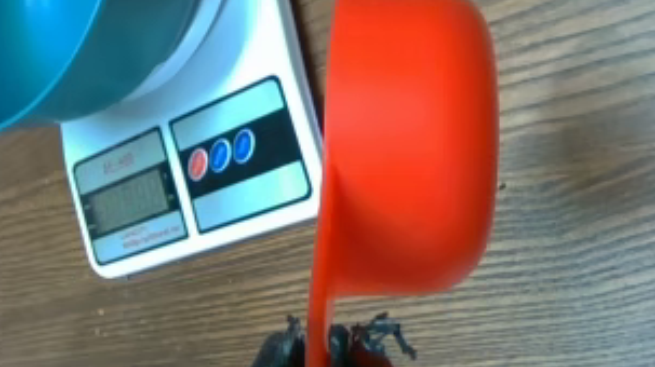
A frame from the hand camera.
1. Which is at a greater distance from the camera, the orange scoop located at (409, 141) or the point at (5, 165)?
It would be the point at (5, 165).
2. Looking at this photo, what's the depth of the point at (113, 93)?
Roughly 28.8cm.
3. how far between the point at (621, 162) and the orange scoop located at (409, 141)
My estimate is 16.9cm.
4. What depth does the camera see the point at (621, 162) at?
24.3cm.
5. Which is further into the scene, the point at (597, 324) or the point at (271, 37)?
Probably the point at (271, 37).
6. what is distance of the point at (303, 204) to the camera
Roughly 30.0cm.
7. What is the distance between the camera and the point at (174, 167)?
Around 33.5cm.
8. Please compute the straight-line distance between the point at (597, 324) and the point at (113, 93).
I'd say 20.5cm.
